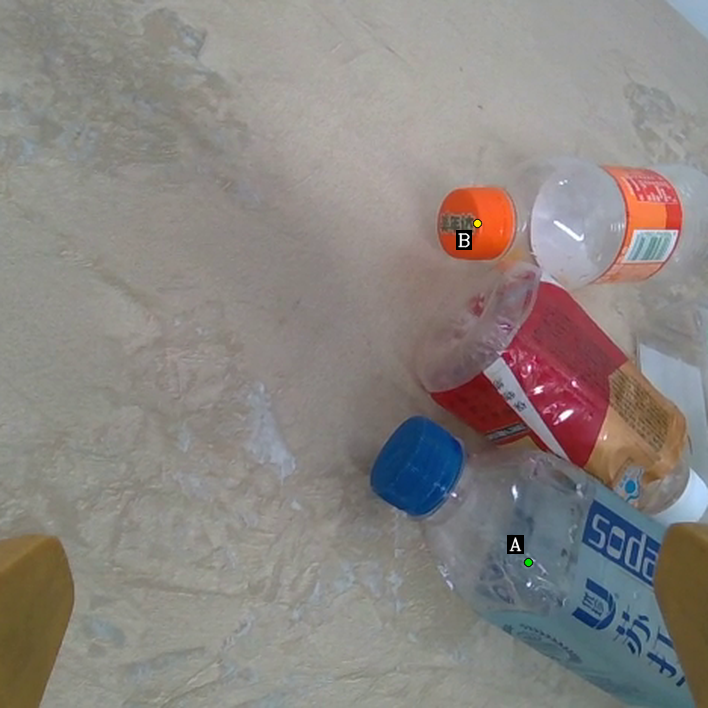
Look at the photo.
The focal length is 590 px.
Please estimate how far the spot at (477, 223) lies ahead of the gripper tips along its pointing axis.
approx. 6.5 inches
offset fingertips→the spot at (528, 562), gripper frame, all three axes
2.2 inches to the right, then 2.9 inches down, then 2.7 inches forward
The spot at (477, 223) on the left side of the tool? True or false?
false
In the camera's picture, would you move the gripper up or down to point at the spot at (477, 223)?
up
